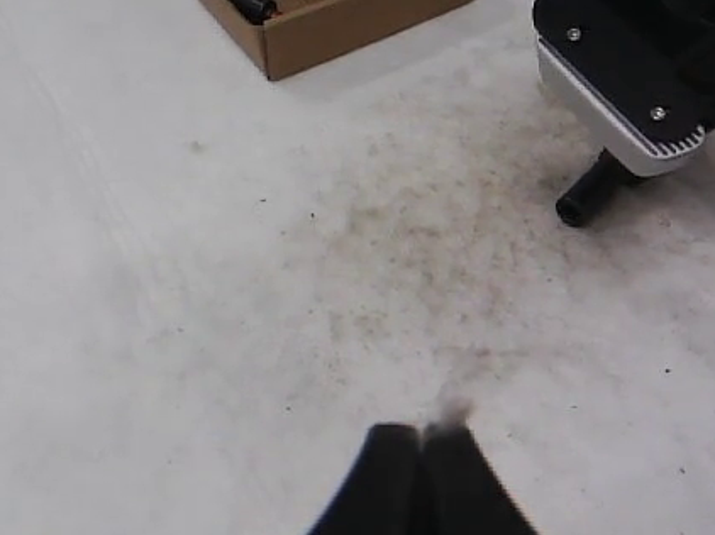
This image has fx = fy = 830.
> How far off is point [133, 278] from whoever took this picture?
Close to 0.401 m.
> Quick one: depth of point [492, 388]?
0.361 m or so.
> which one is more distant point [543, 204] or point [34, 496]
Point [543, 204] is farther.
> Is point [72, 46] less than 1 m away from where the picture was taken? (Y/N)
Y
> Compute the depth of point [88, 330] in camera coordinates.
Depth: 0.384 m.
